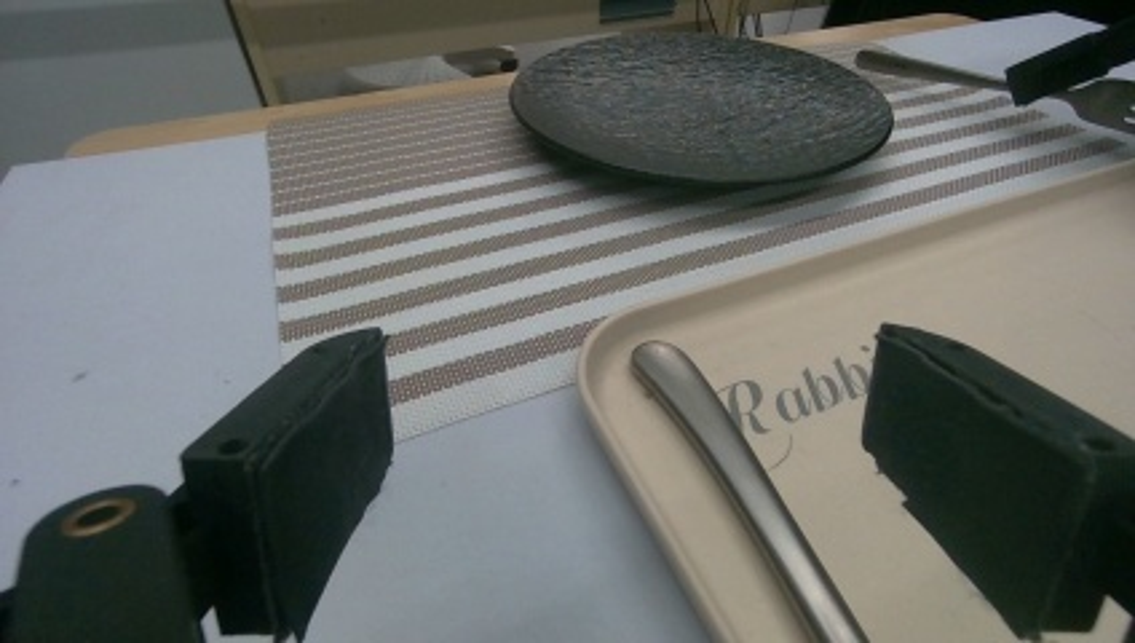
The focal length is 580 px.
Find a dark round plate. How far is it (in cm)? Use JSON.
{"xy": [700, 103], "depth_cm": 34.9}
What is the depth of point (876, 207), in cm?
27.6
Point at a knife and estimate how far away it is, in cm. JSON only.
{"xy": [729, 454], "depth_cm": 16.6}
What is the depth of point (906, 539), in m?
0.151
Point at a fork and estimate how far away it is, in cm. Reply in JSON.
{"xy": [924, 65], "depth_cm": 39.1}
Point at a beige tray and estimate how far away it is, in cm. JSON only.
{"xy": [804, 309], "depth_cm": 21.9}
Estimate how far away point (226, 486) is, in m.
0.061
